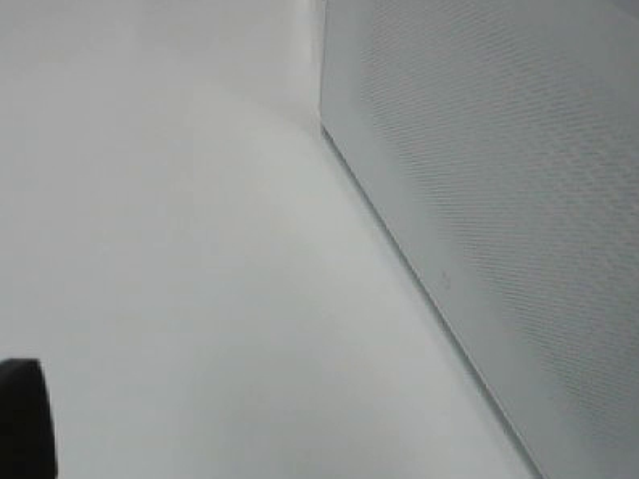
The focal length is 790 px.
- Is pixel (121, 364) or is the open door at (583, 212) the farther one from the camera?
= pixel (121, 364)
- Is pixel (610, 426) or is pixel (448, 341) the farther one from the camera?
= pixel (448, 341)
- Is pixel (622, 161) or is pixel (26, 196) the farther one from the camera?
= pixel (26, 196)
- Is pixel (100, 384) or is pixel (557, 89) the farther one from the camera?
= pixel (100, 384)
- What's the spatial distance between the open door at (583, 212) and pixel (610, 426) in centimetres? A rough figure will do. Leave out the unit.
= 9
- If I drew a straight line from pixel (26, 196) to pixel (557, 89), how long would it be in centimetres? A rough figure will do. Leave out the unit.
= 34
